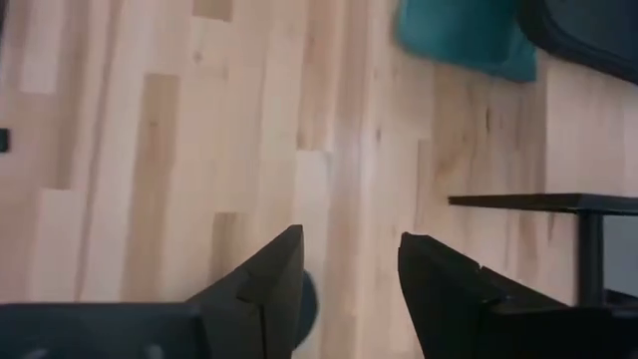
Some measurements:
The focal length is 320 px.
Prompt: If I drew a straight line from point (393, 42) to point (47, 43), how long would it be? Measure in centimeters. Reply in plain English.
Response: That's roughly 39.5cm.

Prompt: If I drew a straight line from point (75, 37) to point (556, 236), how long would it be? Measure in centimeters. Reply in plain English.
Response: That's roughly 64.6cm.

Prompt: If I drew a straight line from point (264, 122) to point (353, 96), how long would it be? Measure in centimeters. Reply in plain English.
Response: That's roughly 11.5cm.

